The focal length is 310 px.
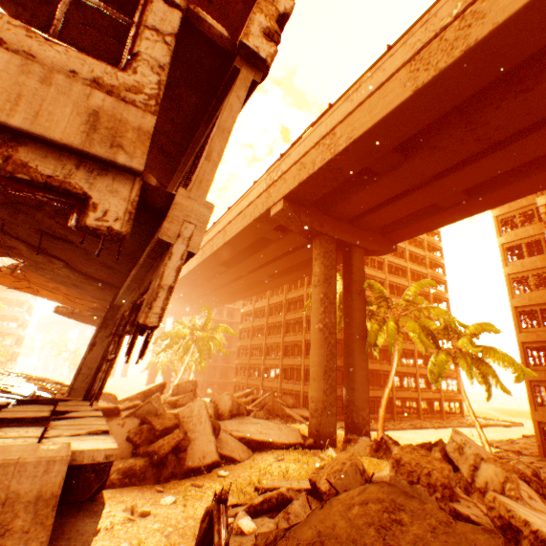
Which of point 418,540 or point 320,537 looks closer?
point 418,540

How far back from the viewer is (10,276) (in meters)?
8.73

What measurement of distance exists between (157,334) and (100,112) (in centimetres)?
5978

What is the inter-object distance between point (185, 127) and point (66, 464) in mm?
5738

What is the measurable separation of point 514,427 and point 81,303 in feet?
170

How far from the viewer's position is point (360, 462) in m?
8.17

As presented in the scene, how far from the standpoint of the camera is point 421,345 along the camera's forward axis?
22084 millimetres

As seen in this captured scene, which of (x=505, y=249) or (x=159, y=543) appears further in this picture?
(x=505, y=249)

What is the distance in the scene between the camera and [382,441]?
53.4ft

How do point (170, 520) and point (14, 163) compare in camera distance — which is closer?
point (14, 163)

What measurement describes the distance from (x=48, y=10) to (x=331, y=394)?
64.5ft

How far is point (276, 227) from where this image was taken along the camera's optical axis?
25751 mm

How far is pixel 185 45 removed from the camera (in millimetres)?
4524

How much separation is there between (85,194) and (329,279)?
19.3m

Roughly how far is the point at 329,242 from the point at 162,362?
118ft

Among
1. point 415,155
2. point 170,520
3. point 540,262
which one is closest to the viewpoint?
point 170,520

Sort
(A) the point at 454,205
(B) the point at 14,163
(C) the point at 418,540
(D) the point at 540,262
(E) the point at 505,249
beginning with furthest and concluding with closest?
1. (E) the point at 505,249
2. (D) the point at 540,262
3. (A) the point at 454,205
4. (C) the point at 418,540
5. (B) the point at 14,163

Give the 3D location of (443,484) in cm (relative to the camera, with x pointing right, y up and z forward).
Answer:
(343, -424, 625)

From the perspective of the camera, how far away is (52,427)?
3.05 metres

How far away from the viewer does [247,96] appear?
4.86m

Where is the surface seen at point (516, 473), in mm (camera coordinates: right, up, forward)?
(6656, -5457, 8421)

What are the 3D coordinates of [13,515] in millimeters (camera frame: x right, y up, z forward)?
(-1600, -1496, 1974)

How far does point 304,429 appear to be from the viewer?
74.9 ft
